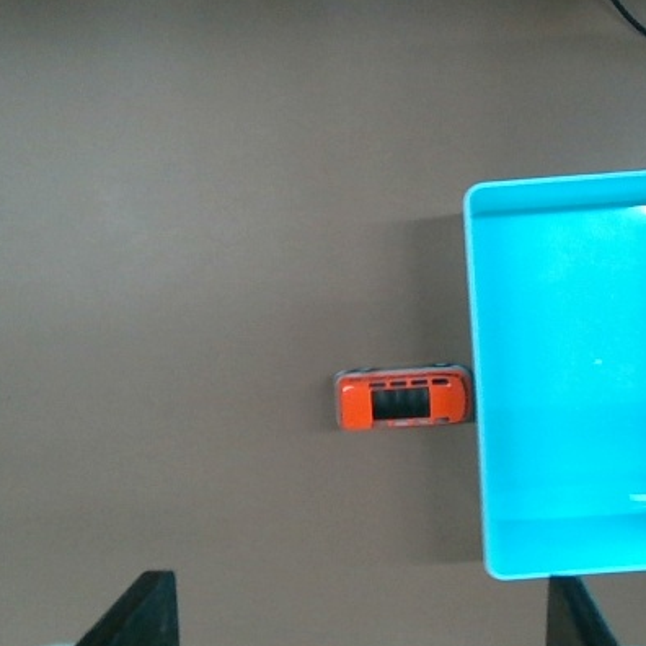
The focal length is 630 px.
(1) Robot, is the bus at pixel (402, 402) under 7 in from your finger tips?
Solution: no
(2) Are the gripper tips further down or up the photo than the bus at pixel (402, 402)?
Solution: down
